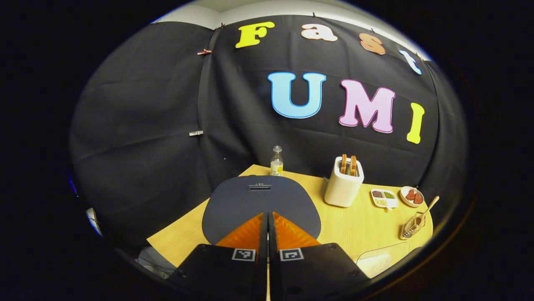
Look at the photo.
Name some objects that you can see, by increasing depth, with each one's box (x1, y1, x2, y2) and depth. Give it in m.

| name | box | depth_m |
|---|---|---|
| dark gray placemat | [202, 176, 321, 244] | 0.212 |
| toast slice | [350, 156, 357, 176] | 0.432 |
| clear bottle | [270, 145, 283, 176] | 0.648 |
| colorful letter | [267, 72, 326, 119] | 0.715 |

